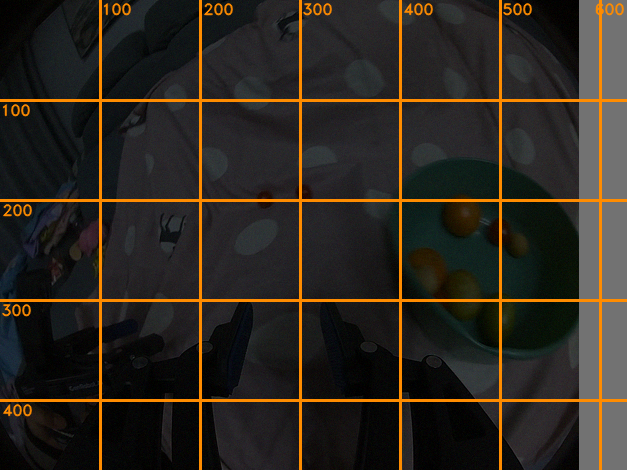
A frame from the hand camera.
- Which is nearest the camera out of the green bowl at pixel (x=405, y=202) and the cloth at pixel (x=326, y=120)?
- the green bowl
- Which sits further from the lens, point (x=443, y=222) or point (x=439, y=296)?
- point (x=443, y=222)
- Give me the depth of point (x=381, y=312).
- 156 mm
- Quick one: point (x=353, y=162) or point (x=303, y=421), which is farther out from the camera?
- point (x=353, y=162)
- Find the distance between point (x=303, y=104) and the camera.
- 327 mm
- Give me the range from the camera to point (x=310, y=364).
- 145 mm
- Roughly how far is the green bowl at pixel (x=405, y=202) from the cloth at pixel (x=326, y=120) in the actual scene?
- 248 mm
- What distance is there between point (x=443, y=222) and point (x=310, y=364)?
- 206 mm
